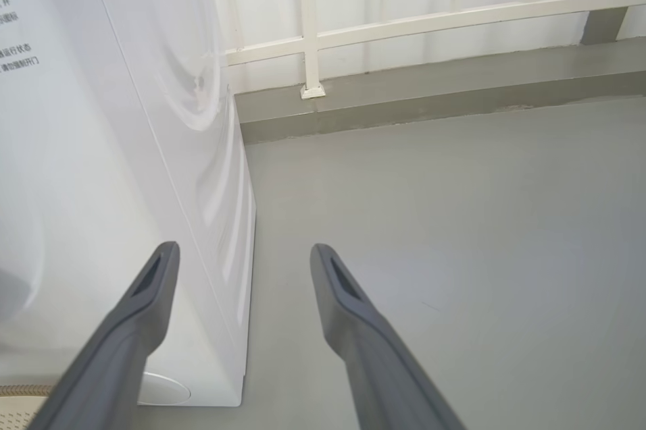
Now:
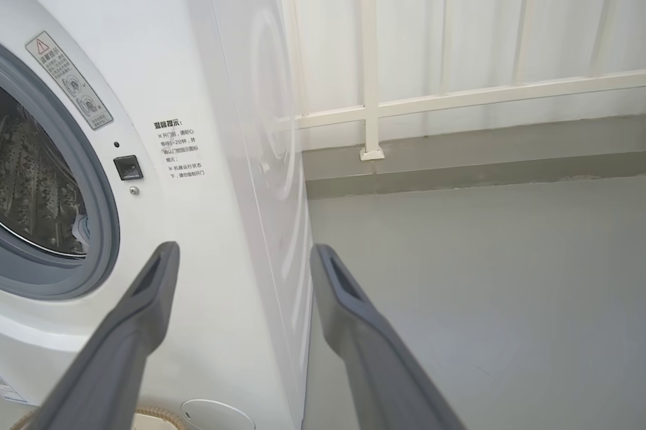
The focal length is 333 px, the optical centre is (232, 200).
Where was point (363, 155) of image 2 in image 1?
[303, 93]
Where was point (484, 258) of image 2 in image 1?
[424, 190]
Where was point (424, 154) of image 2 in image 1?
[365, 91]
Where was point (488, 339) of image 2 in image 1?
[429, 270]
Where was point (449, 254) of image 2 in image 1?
[390, 190]
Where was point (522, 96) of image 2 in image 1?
[461, 23]
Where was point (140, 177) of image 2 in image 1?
out of view
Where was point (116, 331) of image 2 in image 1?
on the gripper
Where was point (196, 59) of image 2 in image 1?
out of view
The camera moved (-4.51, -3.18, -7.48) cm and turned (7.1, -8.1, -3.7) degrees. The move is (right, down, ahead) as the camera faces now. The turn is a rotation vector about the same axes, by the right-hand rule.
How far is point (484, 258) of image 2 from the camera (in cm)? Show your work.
Same point in image 1: (424, 190)
Lens distortion: small
Corrected for the turn = (424, 190) rotated by (-7.1, 8.1, 3.7) degrees = (493, 248)
Parallax in y = 248 - 258 = -10 px
Pixels from centre = 248 - 200 = 48 px
Depth = (focal length · move down - pixels from centre · move ahead) / parallax = (333 · (-3.18) - 48 · (-7.48)) / (-10) = (-1058.94 - (-359.04)) / (-10) = -699.9 / (-10) = 70.0 cm
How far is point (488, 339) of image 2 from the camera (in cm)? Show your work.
Same point in image 1: (429, 270)
Lens distortion: too large to triangulate
Depth by eye ≈ 54.8 cm
